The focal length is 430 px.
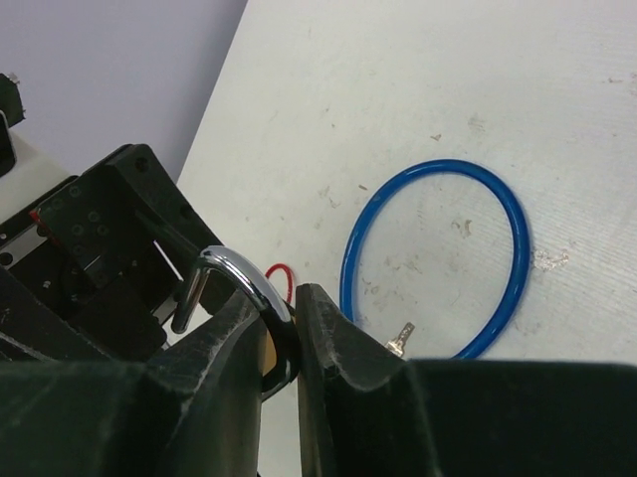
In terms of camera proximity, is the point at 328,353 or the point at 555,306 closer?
the point at 328,353

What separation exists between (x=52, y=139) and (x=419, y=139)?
1.807 feet

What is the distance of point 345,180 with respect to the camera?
0.49 m

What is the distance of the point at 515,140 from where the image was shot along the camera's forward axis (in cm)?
37.5

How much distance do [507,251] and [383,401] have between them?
1.174ft

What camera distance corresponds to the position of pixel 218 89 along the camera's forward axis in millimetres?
717

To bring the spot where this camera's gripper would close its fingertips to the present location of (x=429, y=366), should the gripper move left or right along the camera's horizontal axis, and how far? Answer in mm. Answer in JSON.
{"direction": "right", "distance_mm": 22}

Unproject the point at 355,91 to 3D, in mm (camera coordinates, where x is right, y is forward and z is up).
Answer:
(43, 506, 171)

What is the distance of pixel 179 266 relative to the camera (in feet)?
0.72

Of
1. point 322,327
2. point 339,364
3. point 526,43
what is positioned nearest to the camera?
point 339,364

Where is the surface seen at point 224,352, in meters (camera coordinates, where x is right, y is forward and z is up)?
(-0.018, 0.083, -0.022)

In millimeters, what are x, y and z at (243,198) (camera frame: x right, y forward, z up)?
(-108, 613, 58)

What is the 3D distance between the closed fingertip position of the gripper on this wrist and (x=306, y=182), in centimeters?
39.6

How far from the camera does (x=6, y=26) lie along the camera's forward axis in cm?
54.8

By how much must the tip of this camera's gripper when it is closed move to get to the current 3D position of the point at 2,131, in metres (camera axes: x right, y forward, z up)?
(-0.118, 0.020, 0.062)

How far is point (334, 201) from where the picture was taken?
0.50 metres

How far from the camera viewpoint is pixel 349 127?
0.50m

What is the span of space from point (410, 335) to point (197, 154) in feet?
1.61

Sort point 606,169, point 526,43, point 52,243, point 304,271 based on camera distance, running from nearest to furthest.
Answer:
point 52,243 < point 606,169 < point 526,43 < point 304,271

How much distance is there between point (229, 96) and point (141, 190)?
531 mm

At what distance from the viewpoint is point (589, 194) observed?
1.084 ft

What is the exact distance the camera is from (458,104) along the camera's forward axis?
0.42 metres

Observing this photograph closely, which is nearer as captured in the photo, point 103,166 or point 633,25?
point 103,166

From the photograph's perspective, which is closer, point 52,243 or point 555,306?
point 52,243

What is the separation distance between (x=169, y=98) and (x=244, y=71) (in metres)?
0.15

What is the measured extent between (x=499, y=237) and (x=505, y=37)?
18.4cm

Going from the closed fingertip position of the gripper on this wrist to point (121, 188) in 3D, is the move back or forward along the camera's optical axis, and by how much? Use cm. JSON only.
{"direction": "forward", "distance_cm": 5.8}
